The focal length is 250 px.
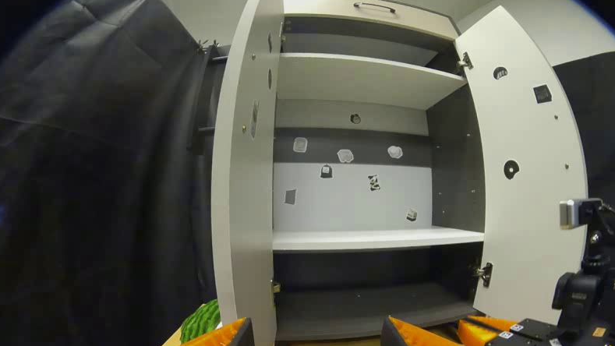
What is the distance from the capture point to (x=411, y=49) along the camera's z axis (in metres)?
0.63

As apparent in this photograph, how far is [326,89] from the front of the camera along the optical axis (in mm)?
655

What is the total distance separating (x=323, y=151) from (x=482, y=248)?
1.626 feet

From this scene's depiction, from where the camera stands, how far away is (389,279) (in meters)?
0.62

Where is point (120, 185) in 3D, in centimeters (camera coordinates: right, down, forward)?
(-58.2, 1.3, 61.6)

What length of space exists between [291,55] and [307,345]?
29.36 inches

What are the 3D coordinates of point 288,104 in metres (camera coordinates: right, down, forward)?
(-0.055, -0.229, 0.706)

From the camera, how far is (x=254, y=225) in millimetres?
240

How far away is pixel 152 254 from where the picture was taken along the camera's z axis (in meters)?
0.70

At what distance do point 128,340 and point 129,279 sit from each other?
0.25 meters

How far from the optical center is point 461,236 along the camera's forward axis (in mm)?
409

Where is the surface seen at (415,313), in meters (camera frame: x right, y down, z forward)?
(0.217, 0.311, 0.387)

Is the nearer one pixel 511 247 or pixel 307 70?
pixel 511 247

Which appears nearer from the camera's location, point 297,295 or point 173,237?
point 297,295

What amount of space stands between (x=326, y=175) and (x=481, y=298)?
528 millimetres

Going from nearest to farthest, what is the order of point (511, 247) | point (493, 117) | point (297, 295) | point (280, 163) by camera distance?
point (511, 247) < point (493, 117) < point (297, 295) < point (280, 163)

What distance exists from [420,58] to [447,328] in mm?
908

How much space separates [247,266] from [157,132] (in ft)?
2.70

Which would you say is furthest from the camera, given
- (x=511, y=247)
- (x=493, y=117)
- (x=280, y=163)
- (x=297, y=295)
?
(x=280, y=163)

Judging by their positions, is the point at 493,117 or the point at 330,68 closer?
the point at 493,117

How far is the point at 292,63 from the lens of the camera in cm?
53.4

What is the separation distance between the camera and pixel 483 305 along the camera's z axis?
0.34 metres

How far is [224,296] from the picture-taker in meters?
0.14
